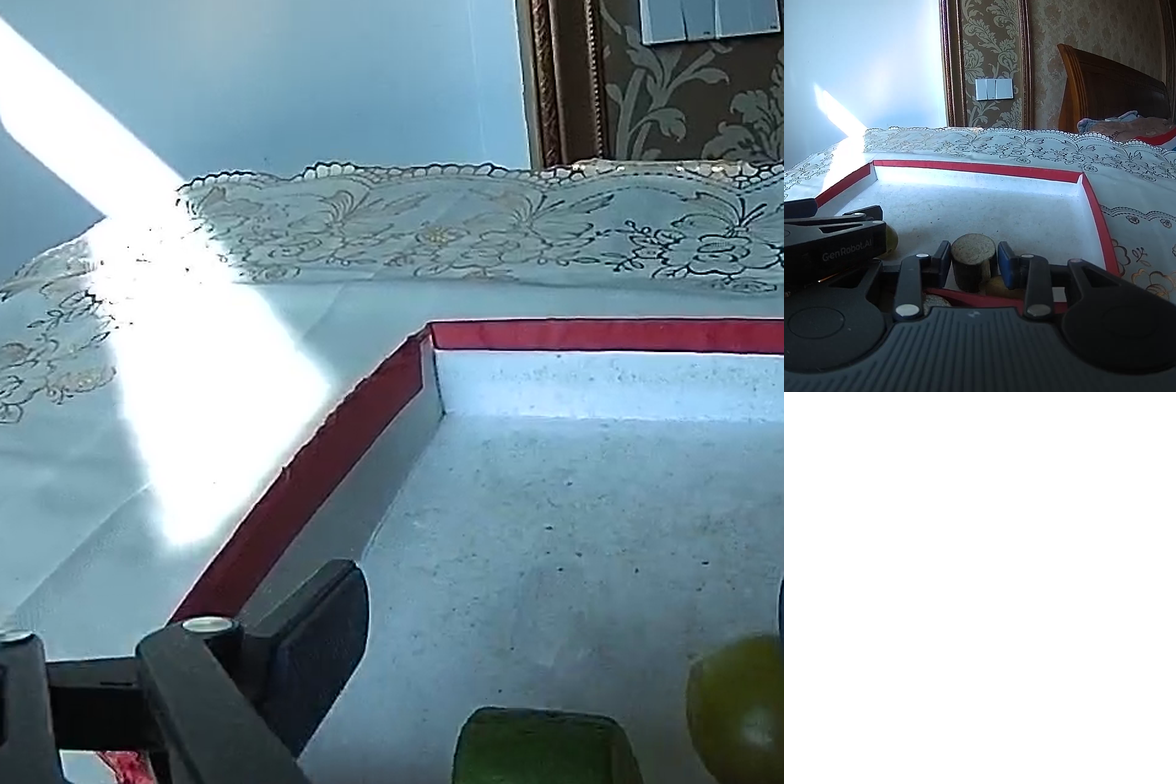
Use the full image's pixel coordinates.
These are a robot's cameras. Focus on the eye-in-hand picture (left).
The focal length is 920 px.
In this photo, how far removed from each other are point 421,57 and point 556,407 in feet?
1.984

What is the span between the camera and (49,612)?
0.254 m

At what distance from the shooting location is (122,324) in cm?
45.9

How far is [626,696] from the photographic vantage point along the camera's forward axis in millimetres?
195

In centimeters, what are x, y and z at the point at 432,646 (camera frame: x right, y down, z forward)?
(0.9, 6.2, 22.1)

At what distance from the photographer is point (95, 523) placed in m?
0.295

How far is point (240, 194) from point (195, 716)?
0.614m

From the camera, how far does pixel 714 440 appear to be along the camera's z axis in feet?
0.901

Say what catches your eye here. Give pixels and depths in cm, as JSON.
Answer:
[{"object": "yellow-green round fruit", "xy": [753, 722], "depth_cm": 14.6}]

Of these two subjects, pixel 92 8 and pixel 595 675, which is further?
pixel 92 8

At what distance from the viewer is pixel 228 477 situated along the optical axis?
31.0cm

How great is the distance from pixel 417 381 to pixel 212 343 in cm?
14.7

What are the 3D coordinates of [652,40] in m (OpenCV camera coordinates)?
(0.244, -0.341, 0.817)

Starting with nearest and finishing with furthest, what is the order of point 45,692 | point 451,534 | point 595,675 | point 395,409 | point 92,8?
point 45,692, point 595,675, point 451,534, point 395,409, point 92,8

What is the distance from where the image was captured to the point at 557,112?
809 mm

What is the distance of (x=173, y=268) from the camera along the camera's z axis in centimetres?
52.7

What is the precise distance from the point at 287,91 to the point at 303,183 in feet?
0.643

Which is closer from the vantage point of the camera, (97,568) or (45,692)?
(45,692)
